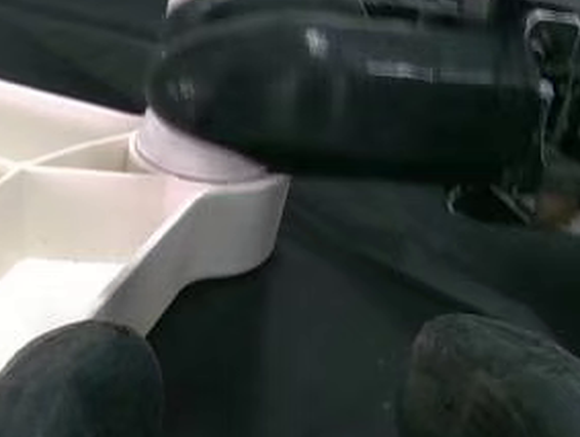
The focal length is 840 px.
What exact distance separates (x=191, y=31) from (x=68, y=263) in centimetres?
8.4

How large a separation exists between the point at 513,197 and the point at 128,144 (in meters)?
0.110

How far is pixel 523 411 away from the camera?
2.90 inches

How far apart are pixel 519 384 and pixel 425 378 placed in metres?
0.017

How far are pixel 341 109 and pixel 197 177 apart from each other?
52 mm

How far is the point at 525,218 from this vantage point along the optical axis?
0.215 metres

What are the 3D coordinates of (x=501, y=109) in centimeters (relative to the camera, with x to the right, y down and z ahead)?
(4.4, -2.2, 18.6)

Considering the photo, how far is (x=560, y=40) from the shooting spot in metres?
0.191

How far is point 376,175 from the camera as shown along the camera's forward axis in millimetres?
191

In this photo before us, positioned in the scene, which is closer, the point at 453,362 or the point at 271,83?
the point at 453,362

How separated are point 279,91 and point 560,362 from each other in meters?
0.108

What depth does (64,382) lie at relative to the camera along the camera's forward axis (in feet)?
0.248

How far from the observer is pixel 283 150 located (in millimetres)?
183

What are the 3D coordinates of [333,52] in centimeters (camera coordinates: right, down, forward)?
(0.8, -3.3, 17.5)

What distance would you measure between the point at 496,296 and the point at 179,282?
0.367 ft

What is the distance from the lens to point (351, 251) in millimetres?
281

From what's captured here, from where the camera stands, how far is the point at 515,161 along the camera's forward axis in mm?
193

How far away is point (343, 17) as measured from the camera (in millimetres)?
178

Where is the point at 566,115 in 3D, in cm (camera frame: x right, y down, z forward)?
(6.1, -2.2, 19.5)
